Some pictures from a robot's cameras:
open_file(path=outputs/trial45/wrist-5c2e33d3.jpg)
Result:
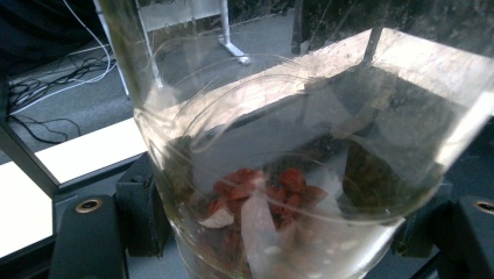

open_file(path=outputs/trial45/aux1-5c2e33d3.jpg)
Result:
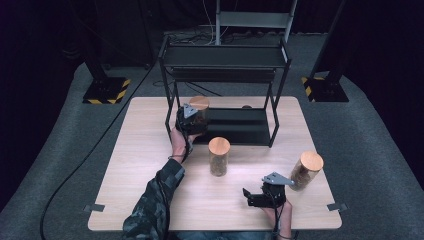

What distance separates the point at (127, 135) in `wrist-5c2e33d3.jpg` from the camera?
About 0.9 feet from the camera.
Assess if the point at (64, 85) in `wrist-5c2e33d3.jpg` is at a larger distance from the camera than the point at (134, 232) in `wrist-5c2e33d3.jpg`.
Yes.
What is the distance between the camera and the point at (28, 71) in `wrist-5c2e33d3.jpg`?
I'd say 5.9 feet.
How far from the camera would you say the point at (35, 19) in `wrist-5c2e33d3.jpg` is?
Depth: 5.3 feet.
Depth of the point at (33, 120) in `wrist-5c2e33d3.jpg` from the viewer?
I'd estimate 4.9 feet.
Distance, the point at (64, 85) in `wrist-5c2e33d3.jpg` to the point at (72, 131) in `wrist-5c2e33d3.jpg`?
About 1.6 feet.
